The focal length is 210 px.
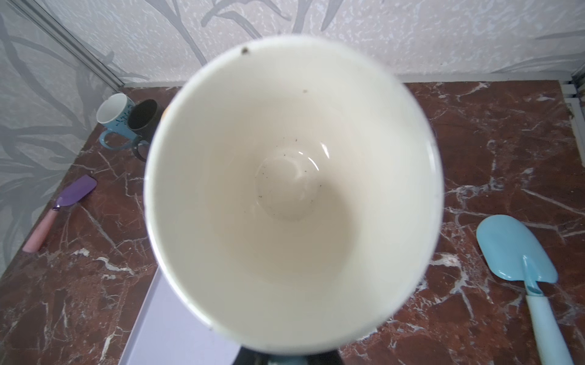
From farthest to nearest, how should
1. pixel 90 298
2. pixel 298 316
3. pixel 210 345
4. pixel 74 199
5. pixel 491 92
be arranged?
pixel 74 199 → pixel 90 298 → pixel 491 92 → pixel 210 345 → pixel 298 316

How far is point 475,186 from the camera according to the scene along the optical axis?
33.0 cm

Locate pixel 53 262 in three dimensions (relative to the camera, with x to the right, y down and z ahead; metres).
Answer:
(-0.541, 0.173, 0.480)

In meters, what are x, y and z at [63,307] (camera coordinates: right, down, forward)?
(-0.462, 0.242, 0.428)

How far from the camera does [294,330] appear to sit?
0.061 m

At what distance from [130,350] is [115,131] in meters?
0.429

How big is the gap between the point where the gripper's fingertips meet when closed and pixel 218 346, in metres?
0.322

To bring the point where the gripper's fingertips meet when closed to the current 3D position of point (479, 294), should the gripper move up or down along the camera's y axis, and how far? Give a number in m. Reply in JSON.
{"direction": "down", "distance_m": 0.091}

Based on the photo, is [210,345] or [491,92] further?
[491,92]

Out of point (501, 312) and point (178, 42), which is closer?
point (501, 312)

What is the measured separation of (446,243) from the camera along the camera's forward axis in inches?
12.22

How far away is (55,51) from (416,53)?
0.945 metres

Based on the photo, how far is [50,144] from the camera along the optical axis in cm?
60.2

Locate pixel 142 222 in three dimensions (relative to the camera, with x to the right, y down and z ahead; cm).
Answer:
(-32.0, 8.0, 46.3)

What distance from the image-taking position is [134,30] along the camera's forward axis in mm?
533

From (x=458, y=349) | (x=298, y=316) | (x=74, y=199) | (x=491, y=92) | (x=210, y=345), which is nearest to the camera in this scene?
(x=298, y=316)

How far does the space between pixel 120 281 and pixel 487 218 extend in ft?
2.173

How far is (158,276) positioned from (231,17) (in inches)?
20.68

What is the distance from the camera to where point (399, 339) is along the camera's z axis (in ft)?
0.926

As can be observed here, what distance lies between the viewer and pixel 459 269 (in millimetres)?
295

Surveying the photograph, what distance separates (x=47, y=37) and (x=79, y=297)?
66.0cm

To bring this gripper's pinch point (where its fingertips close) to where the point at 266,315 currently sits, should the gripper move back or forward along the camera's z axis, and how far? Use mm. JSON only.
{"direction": "back", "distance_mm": 29}

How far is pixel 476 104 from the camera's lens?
0.380 m

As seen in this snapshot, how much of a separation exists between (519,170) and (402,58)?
0.282 metres

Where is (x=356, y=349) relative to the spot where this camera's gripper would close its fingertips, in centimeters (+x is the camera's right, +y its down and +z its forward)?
(10.2, 16.8, 19.5)

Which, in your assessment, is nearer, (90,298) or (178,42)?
(90,298)

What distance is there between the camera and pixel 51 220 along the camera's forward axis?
50.7cm
